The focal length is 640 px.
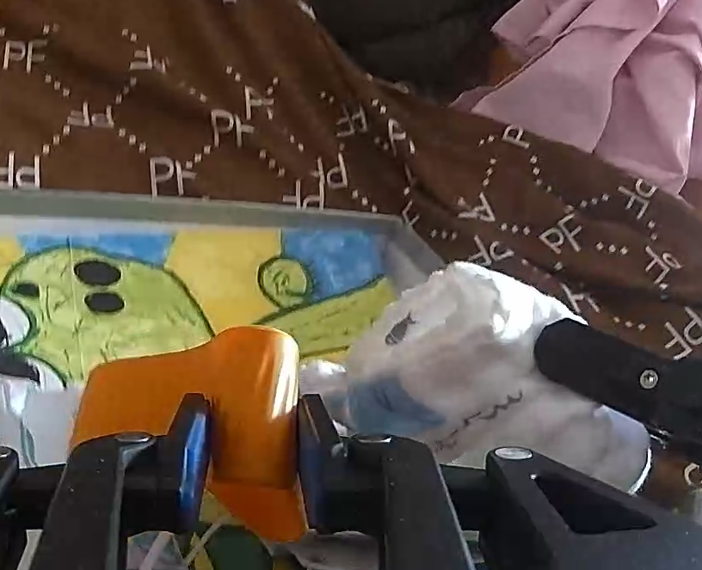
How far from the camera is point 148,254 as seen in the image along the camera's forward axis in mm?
353

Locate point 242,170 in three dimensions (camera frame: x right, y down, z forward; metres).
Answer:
(-0.074, -0.079, 0.435)

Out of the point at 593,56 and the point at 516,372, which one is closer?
the point at 516,372

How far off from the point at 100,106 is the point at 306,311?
206mm

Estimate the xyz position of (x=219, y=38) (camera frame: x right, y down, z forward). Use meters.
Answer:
(-0.103, -0.201, 0.489)

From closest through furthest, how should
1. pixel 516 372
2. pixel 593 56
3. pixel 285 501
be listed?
1. pixel 285 501
2. pixel 516 372
3. pixel 593 56

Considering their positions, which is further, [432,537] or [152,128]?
[152,128]

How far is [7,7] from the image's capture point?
391mm

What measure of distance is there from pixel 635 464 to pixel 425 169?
13.35 inches

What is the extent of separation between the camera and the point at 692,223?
0.419 metres

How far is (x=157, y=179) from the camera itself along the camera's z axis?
0.397 metres

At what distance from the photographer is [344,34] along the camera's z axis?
0.717 metres

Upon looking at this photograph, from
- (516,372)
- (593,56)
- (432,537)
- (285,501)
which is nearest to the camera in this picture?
(432,537)

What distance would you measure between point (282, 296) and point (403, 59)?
1.416 feet

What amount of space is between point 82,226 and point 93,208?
0.012 meters

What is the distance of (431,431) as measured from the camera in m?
0.197

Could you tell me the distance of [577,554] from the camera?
0.069 m

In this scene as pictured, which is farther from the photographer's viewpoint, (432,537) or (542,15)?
(542,15)

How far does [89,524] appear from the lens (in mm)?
71

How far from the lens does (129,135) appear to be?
15.90 inches

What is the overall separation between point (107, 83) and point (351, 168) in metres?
0.199

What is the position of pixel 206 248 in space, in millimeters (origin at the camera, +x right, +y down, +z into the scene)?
(-85, -22, 373)

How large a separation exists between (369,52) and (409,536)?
2.318 feet
